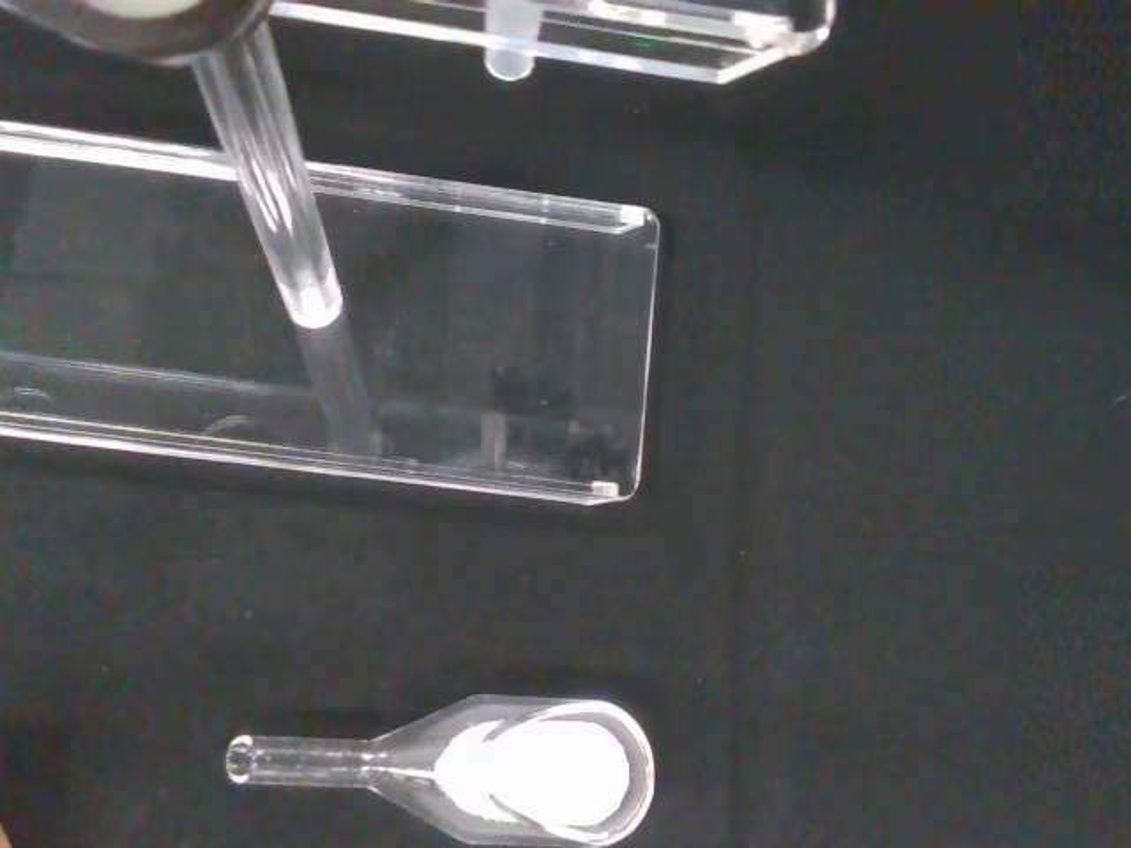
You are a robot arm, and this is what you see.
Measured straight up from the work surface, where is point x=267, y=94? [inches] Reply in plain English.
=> Measured up from the work surface, point x=267, y=94 is at 4.3 inches.
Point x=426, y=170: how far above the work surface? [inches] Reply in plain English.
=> Measured up from the work surface, point x=426, y=170 is at 0.0 inches.
